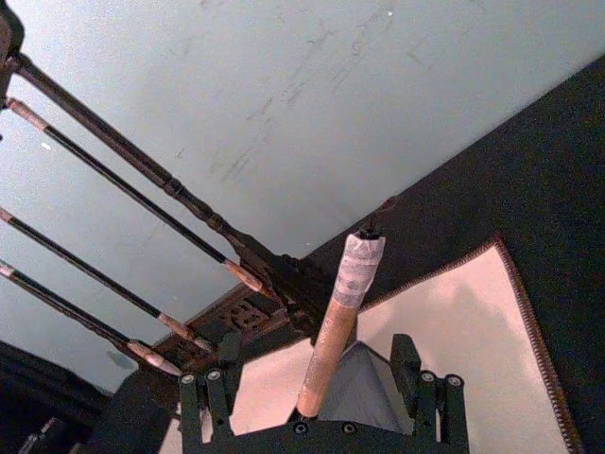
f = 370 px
Quick one: depth of point (582, 78)?
Answer:
31.9 centimeters.
Quick one: depth of point (589, 78)?
Answer:
31.3 centimeters.
Quick one: depth of point (488, 375)?
Answer:
22.0 centimeters.
Quick one: depth of point (258, 84)?
Answer:
39.7 centimeters.
Quick one: depth of point (510, 219)?
Answer:
28.4 centimeters.
Quick one: depth of point (241, 149)?
Answer:
45.2 centimeters.
depth from camera for point (209, 288)
Answer:
63.8 centimeters.
